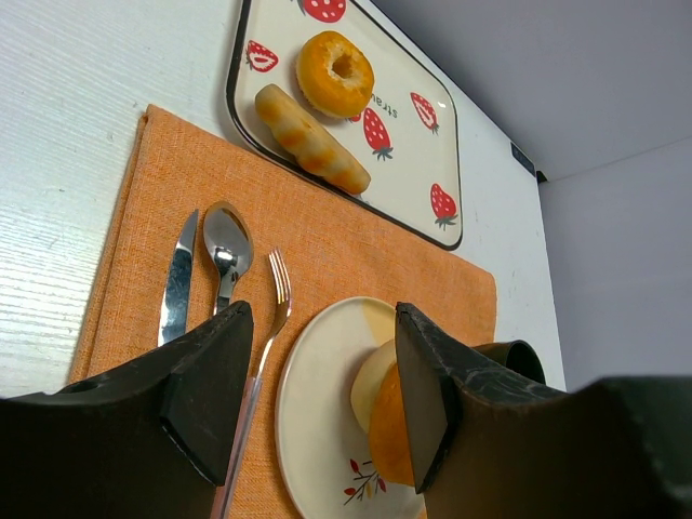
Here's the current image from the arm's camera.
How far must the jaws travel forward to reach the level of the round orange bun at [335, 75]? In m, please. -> 0.318 meters
